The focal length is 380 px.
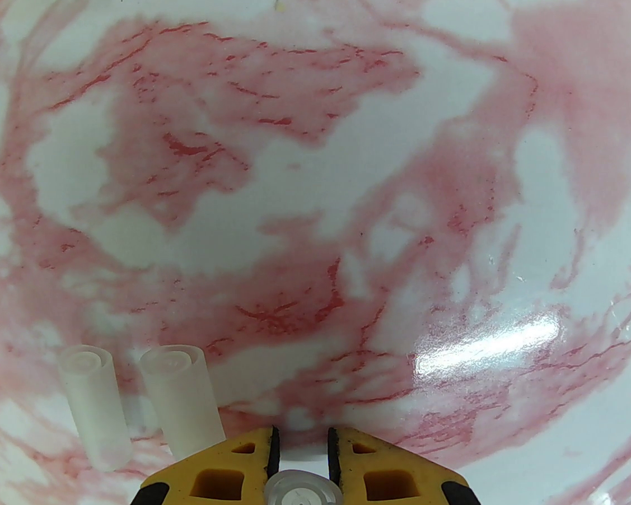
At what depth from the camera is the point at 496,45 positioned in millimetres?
63

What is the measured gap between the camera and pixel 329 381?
85mm

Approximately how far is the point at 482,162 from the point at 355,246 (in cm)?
3.2

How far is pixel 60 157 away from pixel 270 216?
5.2cm

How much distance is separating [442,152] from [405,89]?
14mm

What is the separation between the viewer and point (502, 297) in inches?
3.10

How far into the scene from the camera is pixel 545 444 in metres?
0.095

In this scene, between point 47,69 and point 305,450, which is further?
point 305,450

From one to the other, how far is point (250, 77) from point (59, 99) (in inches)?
1.82

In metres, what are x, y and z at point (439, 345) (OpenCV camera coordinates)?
(0.029, 0.021, 0.082)

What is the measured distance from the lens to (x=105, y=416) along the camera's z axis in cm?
8.8

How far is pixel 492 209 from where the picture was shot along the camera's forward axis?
7.3 cm

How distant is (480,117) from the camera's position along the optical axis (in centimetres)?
6.8

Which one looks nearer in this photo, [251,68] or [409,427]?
[251,68]

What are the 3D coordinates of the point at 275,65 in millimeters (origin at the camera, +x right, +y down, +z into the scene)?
(-7, -36, 65)

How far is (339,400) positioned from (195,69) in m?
0.081

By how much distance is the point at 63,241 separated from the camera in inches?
2.99

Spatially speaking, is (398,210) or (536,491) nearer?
(398,210)

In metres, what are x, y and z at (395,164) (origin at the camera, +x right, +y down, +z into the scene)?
(0.015, -0.017, 0.071)

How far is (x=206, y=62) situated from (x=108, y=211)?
0.125ft

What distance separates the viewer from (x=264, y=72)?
66mm
